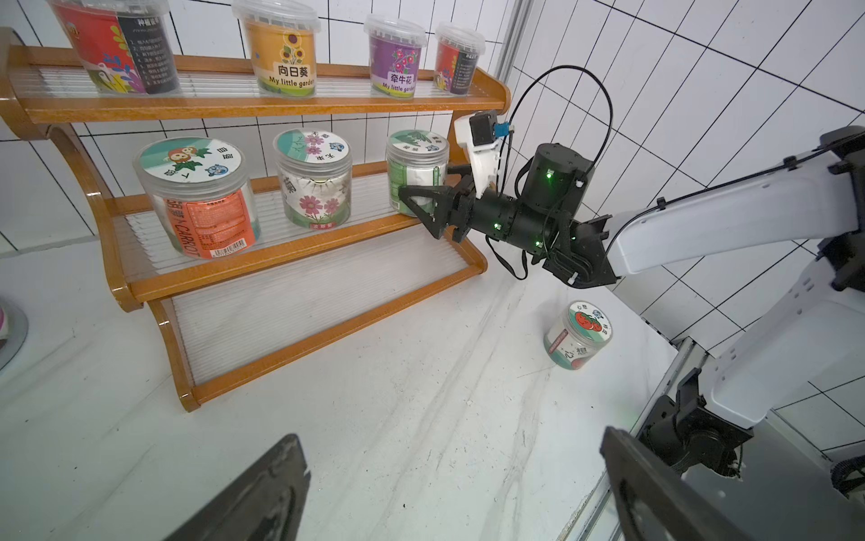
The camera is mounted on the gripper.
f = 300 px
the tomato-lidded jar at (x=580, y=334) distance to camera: 48.4 cm
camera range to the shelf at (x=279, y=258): 33.2 cm
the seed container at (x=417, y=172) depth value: 37.0 cm
